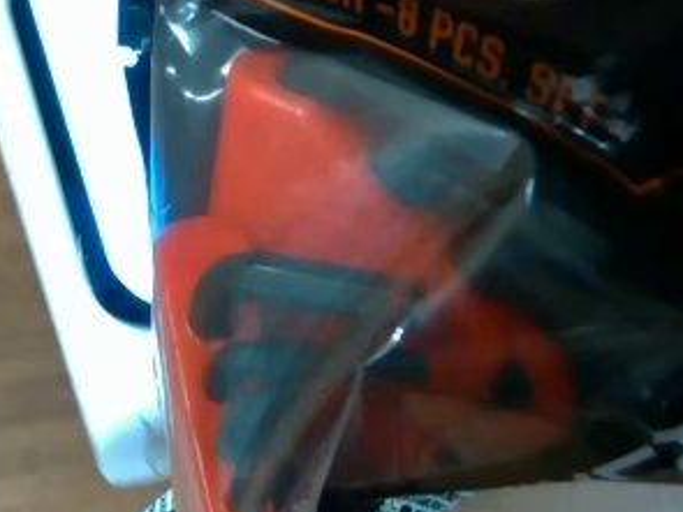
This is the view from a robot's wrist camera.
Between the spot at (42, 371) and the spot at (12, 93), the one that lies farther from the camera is the spot at (42, 371).
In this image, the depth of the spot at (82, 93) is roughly 0.149 meters.
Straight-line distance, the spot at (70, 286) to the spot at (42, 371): 0.067 meters.
